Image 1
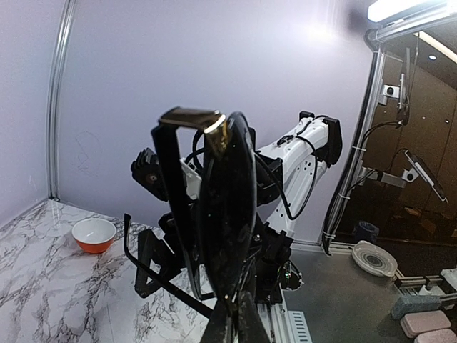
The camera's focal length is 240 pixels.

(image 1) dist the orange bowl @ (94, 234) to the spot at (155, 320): 300 mm
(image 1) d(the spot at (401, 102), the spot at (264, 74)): 424 mm
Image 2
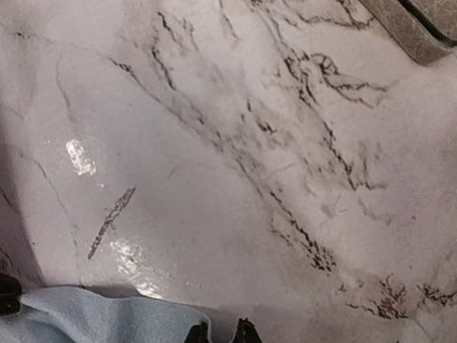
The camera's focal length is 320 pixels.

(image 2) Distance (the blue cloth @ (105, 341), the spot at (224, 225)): 57 mm
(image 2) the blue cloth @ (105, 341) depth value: 92 mm
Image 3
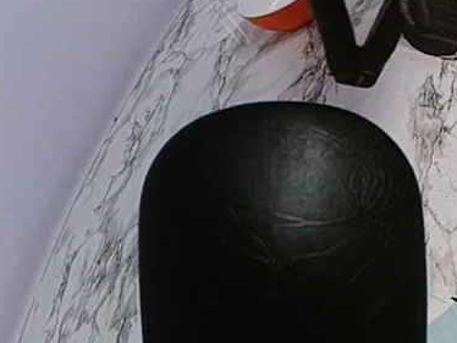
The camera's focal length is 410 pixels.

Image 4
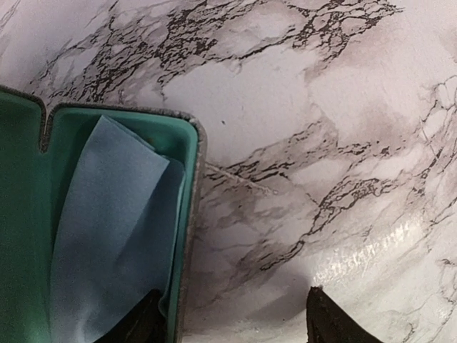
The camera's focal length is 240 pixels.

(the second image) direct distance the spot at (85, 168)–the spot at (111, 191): 12 mm
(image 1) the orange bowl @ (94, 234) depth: 558 mm
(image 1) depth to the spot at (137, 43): 614 mm
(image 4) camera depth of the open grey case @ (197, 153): 75 mm
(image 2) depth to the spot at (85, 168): 99 mm
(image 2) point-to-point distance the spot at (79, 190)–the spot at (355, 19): 111 mm
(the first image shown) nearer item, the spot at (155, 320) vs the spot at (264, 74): the spot at (155, 320)
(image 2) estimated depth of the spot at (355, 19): 98 mm
